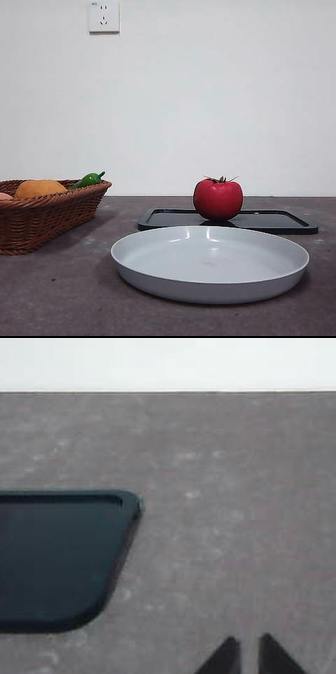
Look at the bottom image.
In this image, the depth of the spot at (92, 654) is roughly 31.8 cm.
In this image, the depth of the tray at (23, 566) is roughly 39.3 cm.
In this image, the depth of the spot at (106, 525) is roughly 43.3 cm.
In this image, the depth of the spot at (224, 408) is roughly 65.5 cm.
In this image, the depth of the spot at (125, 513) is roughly 44.0 cm.
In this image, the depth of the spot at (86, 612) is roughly 34.0 cm.
